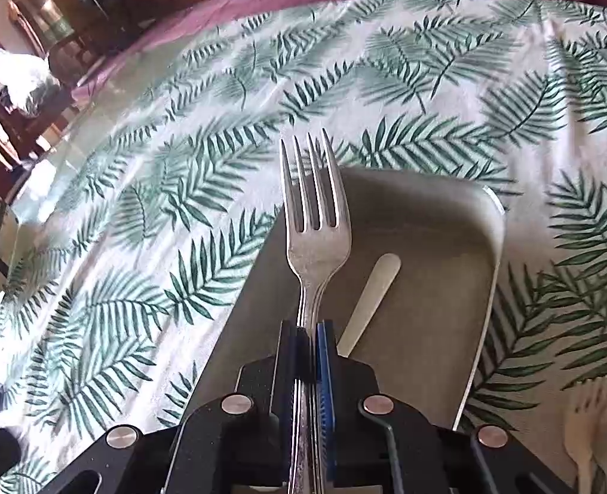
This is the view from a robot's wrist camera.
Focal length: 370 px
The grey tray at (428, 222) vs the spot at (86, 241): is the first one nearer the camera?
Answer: Yep
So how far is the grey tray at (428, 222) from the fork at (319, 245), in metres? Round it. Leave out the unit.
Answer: 0.10
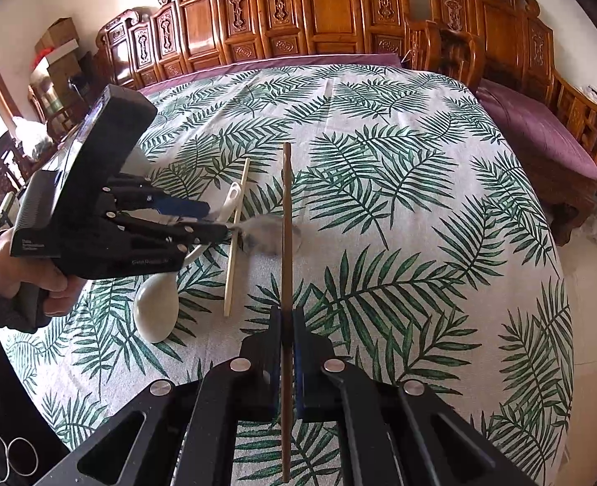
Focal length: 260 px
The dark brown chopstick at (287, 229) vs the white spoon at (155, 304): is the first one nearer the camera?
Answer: Yep
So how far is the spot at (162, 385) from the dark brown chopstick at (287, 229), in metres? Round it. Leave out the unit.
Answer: 0.11
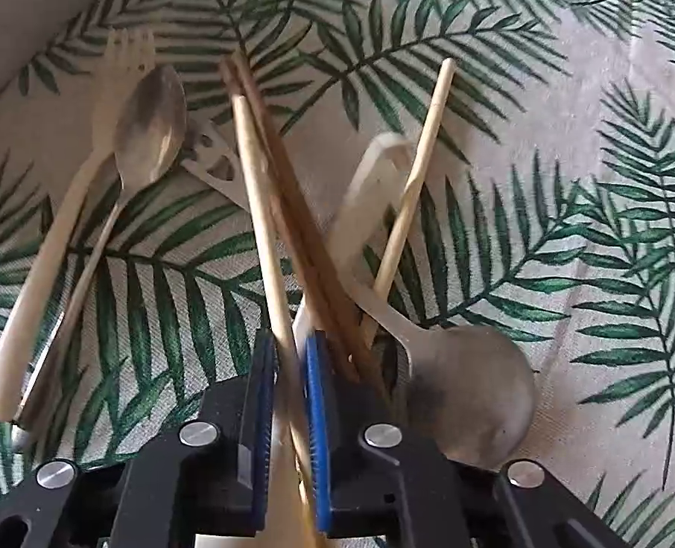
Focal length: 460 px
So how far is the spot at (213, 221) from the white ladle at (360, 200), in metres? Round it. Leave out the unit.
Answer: 0.05
